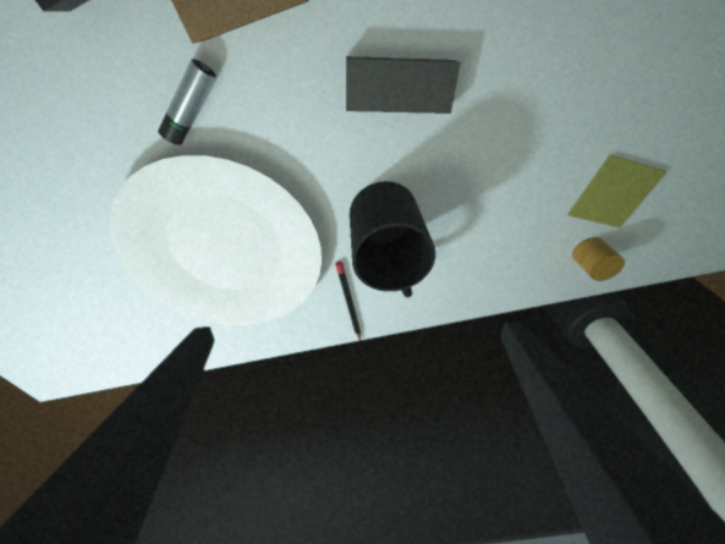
Q1. As seen in the photo, which lies farther from the camera: the plate seen at (215, 240) or the battery seen at (187, 102)?
A1. the plate

Q2. As seen in the photo, which lies farther from the camera: the tile seen at (616, 191) or the block seen at (400, 84)?
A2. the tile

Q3. As seen in the photo, which lies farther from the camera: the surface at (655, 270) or the mug seen at (389, 247)?
A3. the surface at (655, 270)

